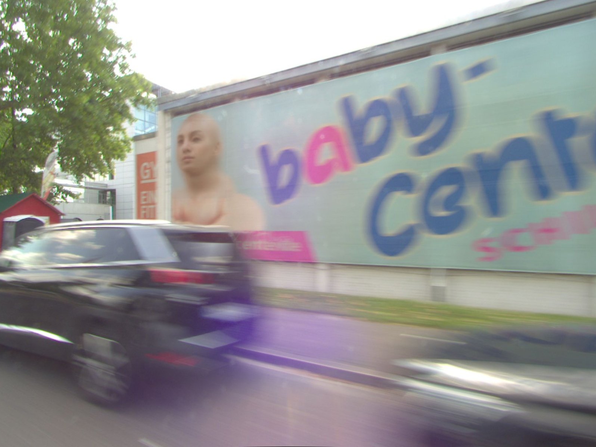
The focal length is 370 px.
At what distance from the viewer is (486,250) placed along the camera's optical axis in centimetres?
1004

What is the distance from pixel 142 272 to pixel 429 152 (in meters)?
9.57

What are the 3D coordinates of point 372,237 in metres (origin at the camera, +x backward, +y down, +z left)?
(-11.60, 0.41, -2.34)

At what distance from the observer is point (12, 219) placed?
1523 cm

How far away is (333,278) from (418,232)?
130 inches

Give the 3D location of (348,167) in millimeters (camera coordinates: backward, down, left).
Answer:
(-12044, -1744, -1652)

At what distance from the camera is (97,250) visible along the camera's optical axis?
11.5 feet

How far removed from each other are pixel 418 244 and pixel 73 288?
940cm

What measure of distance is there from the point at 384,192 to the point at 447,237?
2.25 m

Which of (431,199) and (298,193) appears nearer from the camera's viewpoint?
(431,199)

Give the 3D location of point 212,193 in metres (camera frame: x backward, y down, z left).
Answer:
(-14.97, -1.20, 3.52)

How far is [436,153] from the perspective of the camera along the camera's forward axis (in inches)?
421

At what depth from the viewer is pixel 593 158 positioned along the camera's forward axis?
29.5 ft

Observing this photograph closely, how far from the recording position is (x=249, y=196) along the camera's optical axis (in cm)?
1398

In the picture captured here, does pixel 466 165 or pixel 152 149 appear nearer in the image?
pixel 466 165

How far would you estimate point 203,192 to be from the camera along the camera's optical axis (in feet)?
49.9

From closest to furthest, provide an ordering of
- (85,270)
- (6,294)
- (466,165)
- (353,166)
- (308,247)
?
(85,270) → (6,294) → (466,165) → (353,166) → (308,247)

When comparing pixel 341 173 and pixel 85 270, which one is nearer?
pixel 85 270

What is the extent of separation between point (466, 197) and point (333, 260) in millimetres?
4433

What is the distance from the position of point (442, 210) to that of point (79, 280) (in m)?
9.48

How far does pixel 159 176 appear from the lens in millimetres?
16095

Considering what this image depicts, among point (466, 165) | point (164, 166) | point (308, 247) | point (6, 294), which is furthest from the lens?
point (164, 166)

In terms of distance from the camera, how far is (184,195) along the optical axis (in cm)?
1576
